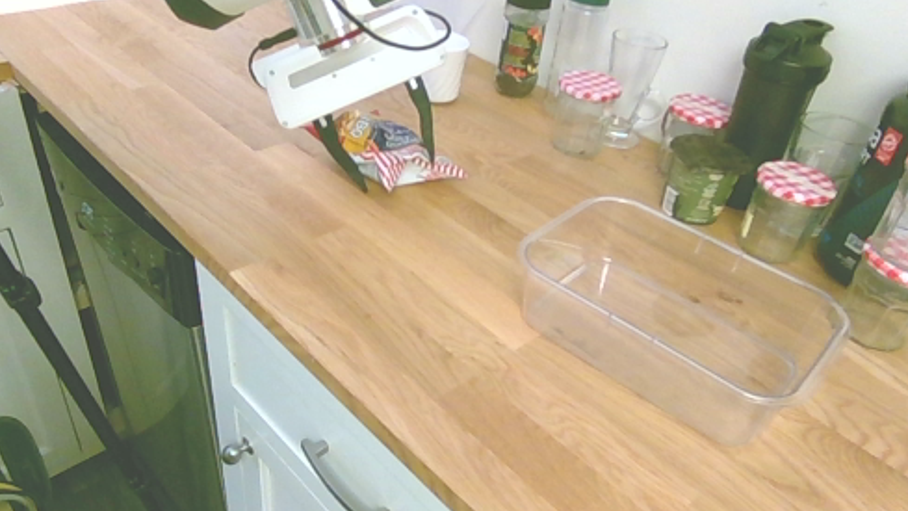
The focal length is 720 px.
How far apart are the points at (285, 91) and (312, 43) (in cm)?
6.0
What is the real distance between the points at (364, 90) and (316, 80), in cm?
5.3
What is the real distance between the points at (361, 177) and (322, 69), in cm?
12.7
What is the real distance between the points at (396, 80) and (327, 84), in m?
0.07
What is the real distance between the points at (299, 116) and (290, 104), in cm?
1.5
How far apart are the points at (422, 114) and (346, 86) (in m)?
0.09
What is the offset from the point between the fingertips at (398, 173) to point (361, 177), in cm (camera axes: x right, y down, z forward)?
-4.2, 0.6, -1.3
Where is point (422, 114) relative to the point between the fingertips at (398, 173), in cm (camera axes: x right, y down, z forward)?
2.9, -6.2, -3.6
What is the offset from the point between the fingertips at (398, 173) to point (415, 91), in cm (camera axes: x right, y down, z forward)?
2.1, -8.4, -4.6
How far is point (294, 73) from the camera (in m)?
0.78
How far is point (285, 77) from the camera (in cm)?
77.7
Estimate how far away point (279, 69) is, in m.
0.77
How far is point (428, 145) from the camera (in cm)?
82.7
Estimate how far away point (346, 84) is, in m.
0.79
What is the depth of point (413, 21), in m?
0.76
